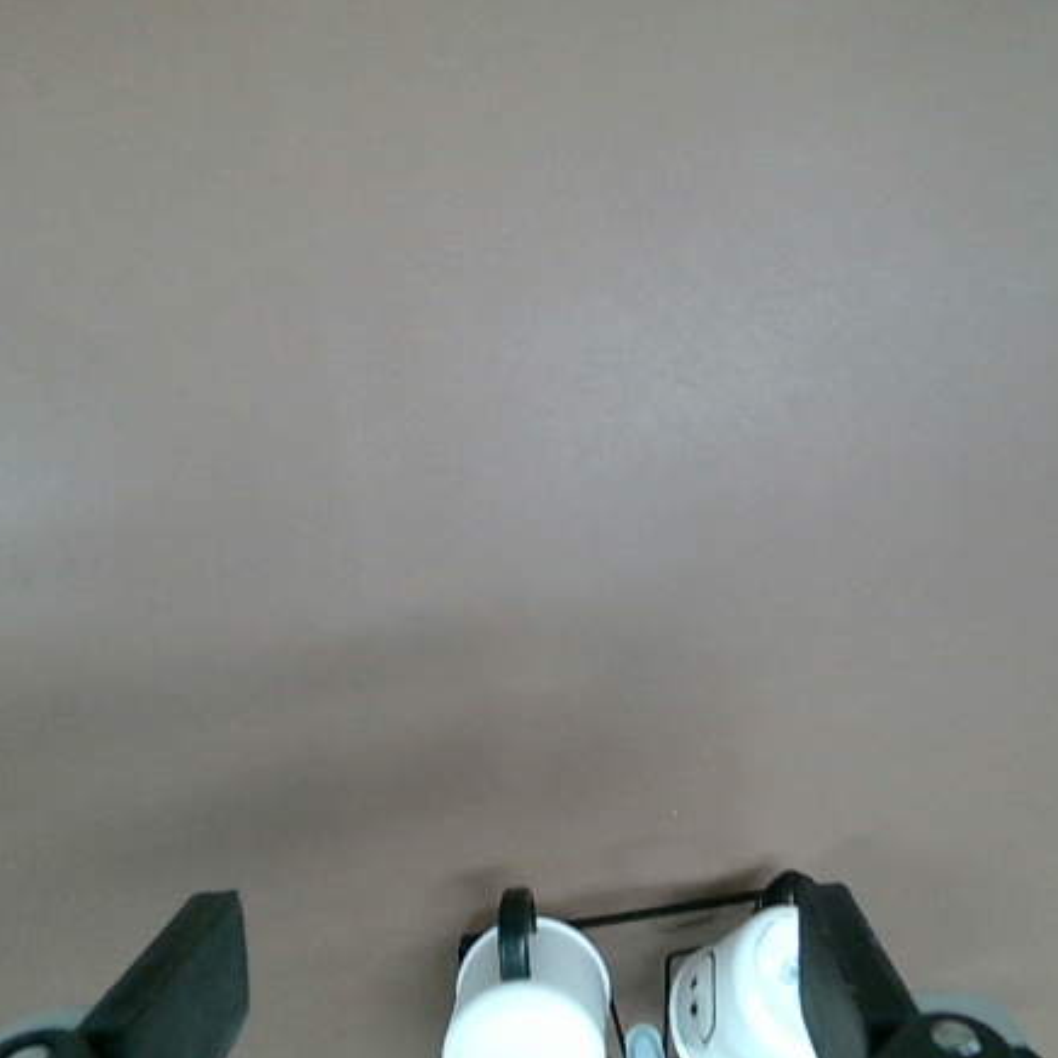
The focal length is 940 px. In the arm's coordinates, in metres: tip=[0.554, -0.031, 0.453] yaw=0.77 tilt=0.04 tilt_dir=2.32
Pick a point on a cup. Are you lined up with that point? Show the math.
Cup: pixel (522, 1056)
Spot straight below the gripper: (562, 603)
Error right in the image: about -0.023 m
Error up in the image: about -0.229 m
Image right, in the arm's axes = (cos(yaw), sin(yaw)) = (cos(0.77), sin(0.77)) = (0.718, 0.696)
Image up, in the arm's axes = (-sin(yaw), cos(yaw)) = (-0.696, 0.718)
Move = error right * image right + error up * image up = -0.023 * (0.718, 0.696) + (-0.229) * (-0.696, 0.718) = (0.143, -0.180) m
New position = tip + move = (0.554, -0.031) + (0.143, -0.180) = (0.697, -0.211) m
Length of the move = sqrt(0.143^2 + (-0.180)^2) = 0.230 m
Lined up (within 0.02 m)? 0.230 >= 0.02, so no
